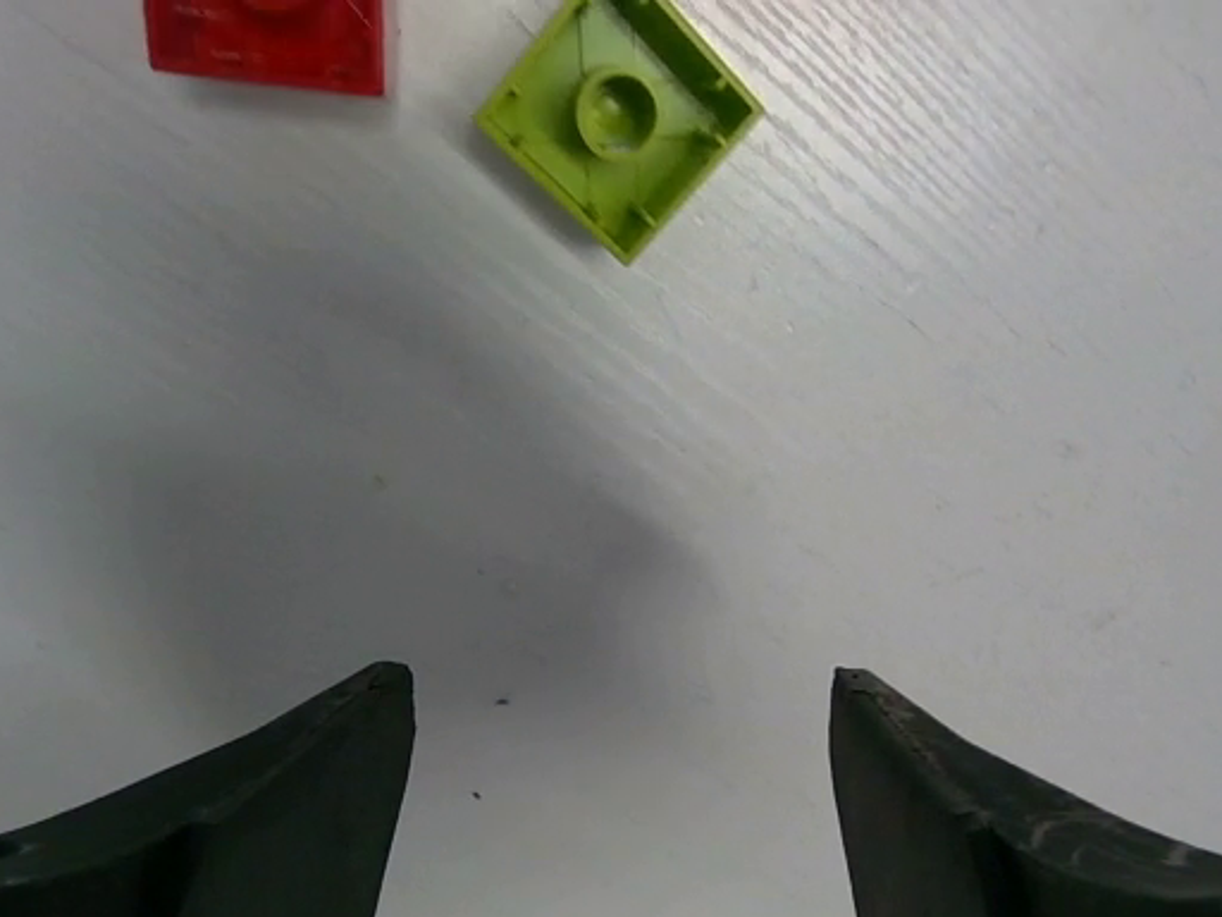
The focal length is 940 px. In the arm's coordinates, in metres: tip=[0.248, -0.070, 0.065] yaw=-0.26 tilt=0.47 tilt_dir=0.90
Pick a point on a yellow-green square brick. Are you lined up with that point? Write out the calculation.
Yellow-green square brick: pixel (616, 113)
Going straight down, the gripper lands at: (576, 548)
Error right in the image ≈ 0.008 m
Error up in the image ≈ 0.082 m
Image right, in the arm's axes = (cos(yaw), sin(yaw)) = (cos(-0.26), sin(-0.26)) = (0.966, -0.257)
Image up, in the arm's axes = (-sin(yaw), cos(yaw)) = (0.257, 0.966)
Move = error right × image right + error up × image up = 0.008 × (0.966, -0.257) + 0.082 × (0.257, 0.966) = (0.029, 0.077) m
Goal = tip + move = (0.248, -0.070) + (0.029, 0.077) = (0.277, 0.007) m
Length of the move = √(0.029² + 0.077²) = 0.082 m
Lined up (within 0.02 m)? 0.082 ≥ 0.02, so no
